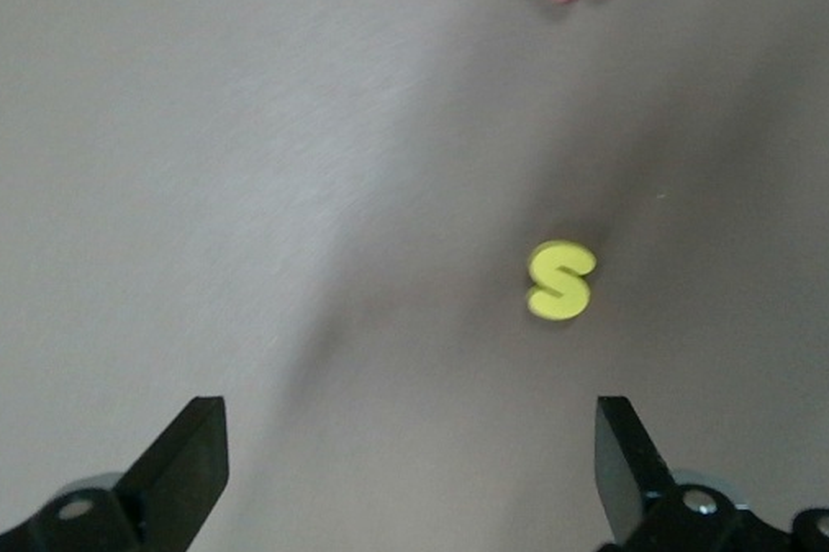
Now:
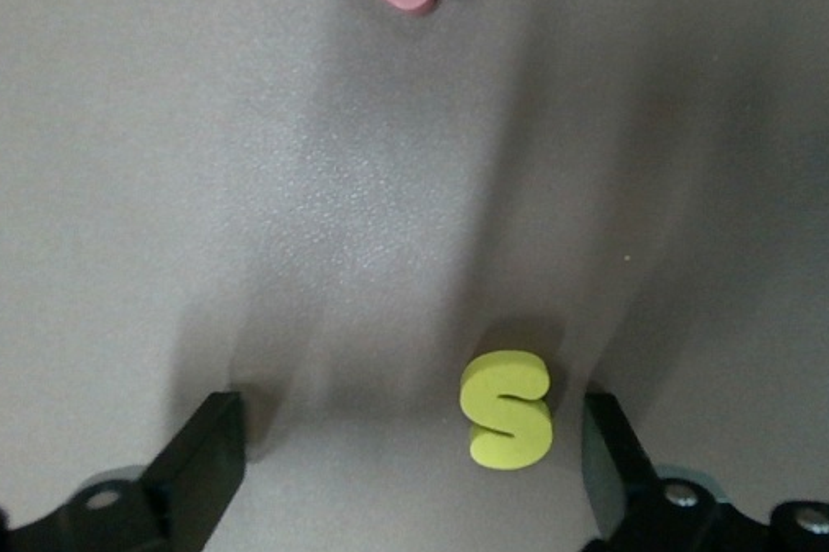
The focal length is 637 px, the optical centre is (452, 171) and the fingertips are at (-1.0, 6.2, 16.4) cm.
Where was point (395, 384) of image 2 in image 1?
[476, 259]
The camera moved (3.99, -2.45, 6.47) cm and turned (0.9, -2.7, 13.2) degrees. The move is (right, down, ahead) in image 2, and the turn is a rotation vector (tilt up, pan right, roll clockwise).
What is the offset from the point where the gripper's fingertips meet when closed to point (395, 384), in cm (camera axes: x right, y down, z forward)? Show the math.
Match in image 1: (476, 259)
Lens distortion: small
With the camera's turn undone = (476, 259) rotated by (-0.9, 2.7, -13.2) degrees = (527, 258)
Disparity in x = 527 - 395 = 132 px
Pixels from centre = 527 - 452 = 75 px
Depth = (focal length * move right - pixels from centre * move ahead) / disparity = (637 * 3.99 - 75 * 6.47) / 132 = (2541.63 - 485.25) / 132 = 2056.38 / 132 = 15.6 cm
Right of the camera = (x - centre x) * depth / focal length = (395 - 452) * 15.6 / 637 = -1.4 cm
Down from the camera = (y - centre y) * depth / focal length = (384 - 171) * 15.6 / 637 = 5.2 cm
From the fingertips = (right, down, depth) - fingertips = (-1.4, 5.2, 15.6) - (-1.0, 6.2, 16.4) = (-0.4, -1.0, -0.8) cm
Would the fingertips close on that exact spot? maybe
